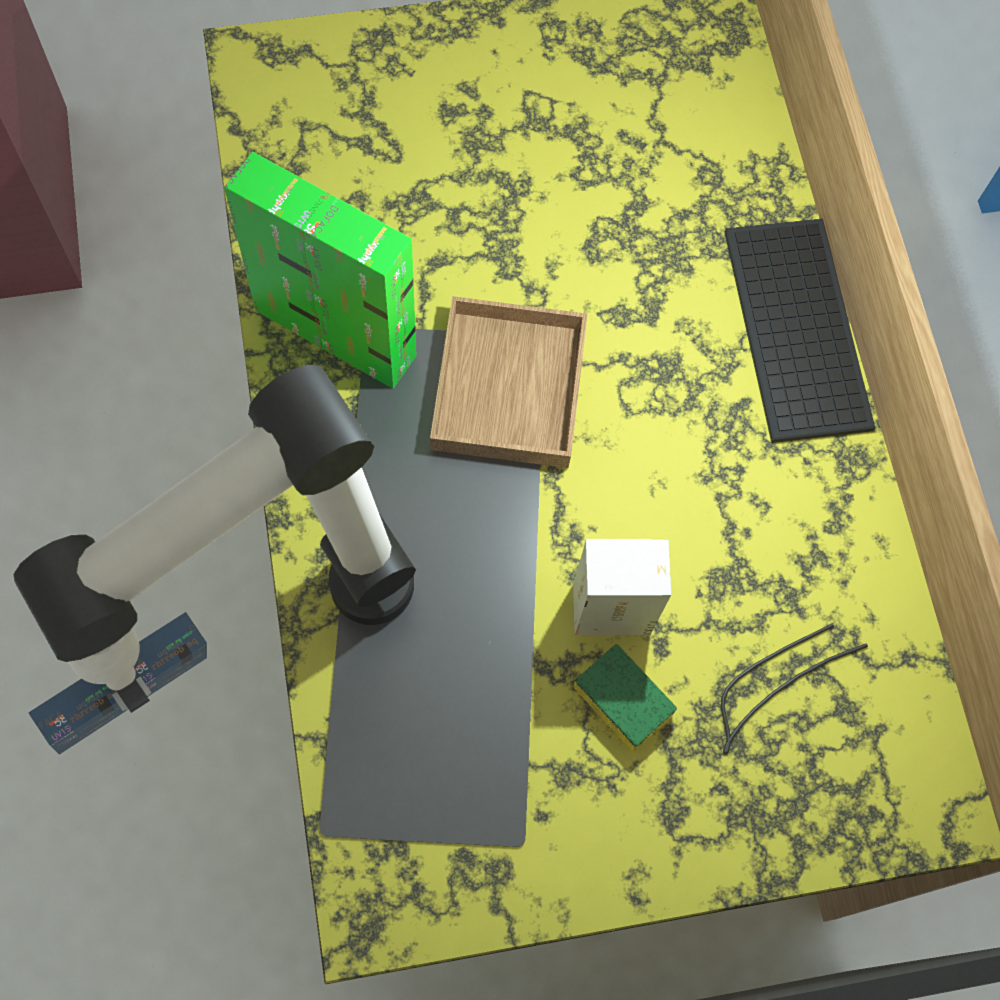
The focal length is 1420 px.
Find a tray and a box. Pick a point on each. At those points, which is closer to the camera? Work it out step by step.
Tray: at (509, 382), depth ≈ 176.1 cm
Box: at (325, 269), depth ≈ 156.2 cm
Comparison: 156.2 < 176.1
Closer to the camera: box
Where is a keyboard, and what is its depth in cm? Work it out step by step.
Pixel: (798, 331)
Opposite edges: (749, 341), (847, 319)
Apparent span = sqrt((847 - 749)^2 + (341 - 319)^2) = 100 px
Real span ≈ 12.9 cm
Depth = focal length * real span / apparent span = 1420 * 12.9 / 100 = 183.2 cm
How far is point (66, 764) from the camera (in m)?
2.399
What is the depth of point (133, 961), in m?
2.293
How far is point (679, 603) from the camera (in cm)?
167.5
